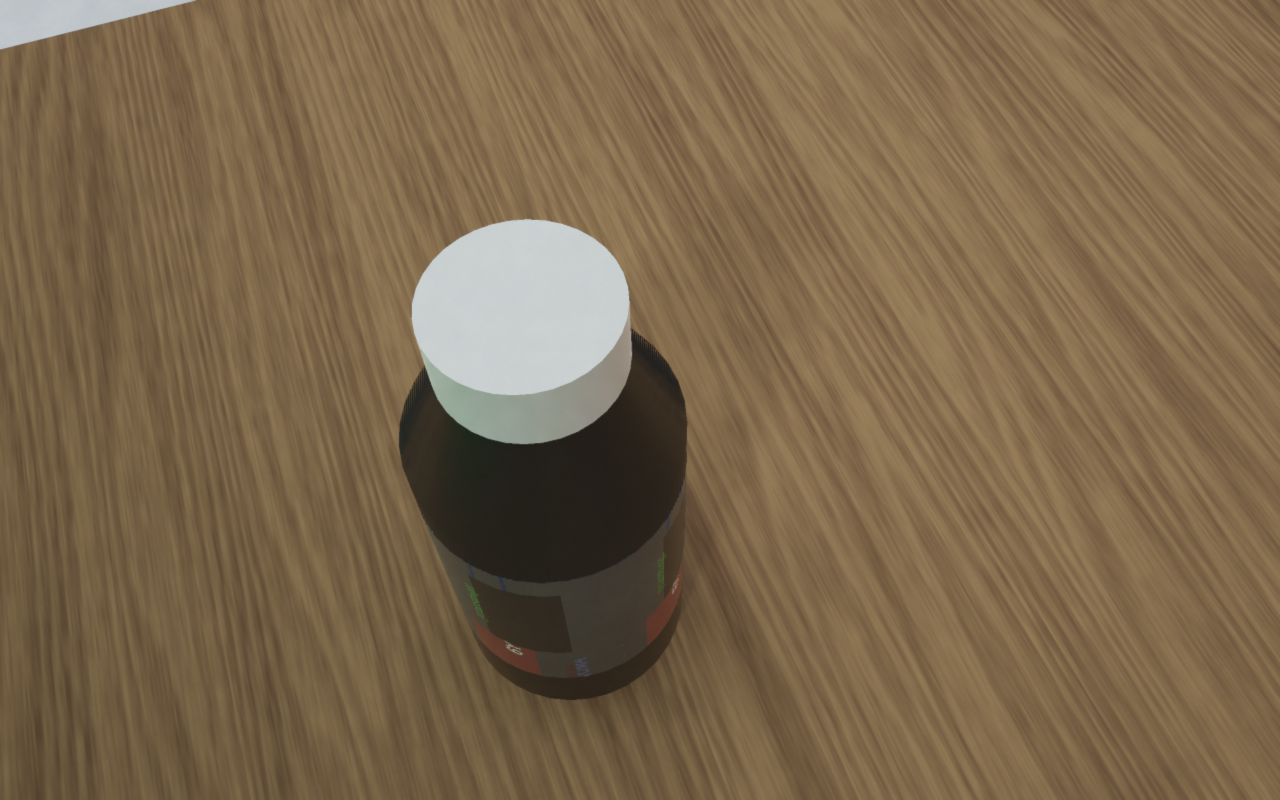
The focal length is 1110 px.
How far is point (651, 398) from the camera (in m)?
0.17
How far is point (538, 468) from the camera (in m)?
0.16
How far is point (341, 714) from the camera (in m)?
0.23
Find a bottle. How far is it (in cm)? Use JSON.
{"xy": [548, 458], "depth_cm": 16.0}
